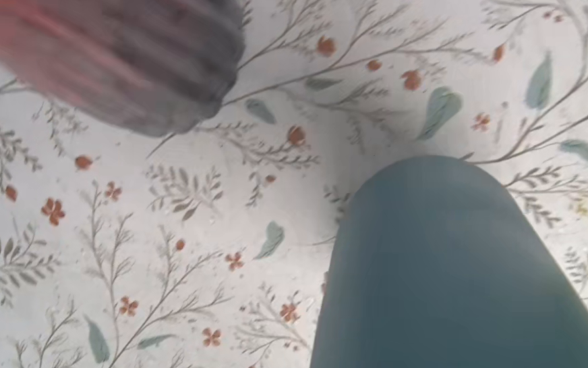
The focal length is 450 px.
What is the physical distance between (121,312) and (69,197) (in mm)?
81

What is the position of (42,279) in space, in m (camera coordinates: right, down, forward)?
(-0.177, 0.065, 0.315)

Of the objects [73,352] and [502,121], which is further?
[73,352]

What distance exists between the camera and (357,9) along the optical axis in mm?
286

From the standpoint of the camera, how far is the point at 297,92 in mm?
293

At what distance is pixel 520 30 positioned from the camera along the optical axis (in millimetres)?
279

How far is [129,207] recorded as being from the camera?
306mm

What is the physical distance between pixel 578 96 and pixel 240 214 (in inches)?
8.53

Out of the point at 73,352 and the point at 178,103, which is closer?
the point at 178,103

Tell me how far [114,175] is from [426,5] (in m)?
0.219

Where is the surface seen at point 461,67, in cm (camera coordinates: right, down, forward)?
(10.1, -6.3, 28.3)

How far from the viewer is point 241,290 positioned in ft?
0.994

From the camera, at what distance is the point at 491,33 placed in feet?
0.921

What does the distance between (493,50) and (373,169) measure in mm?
95

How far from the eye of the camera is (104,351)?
0.314 metres

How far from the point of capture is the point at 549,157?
0.923ft

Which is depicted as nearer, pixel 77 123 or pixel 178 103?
pixel 178 103

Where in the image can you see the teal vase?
[454, 367]
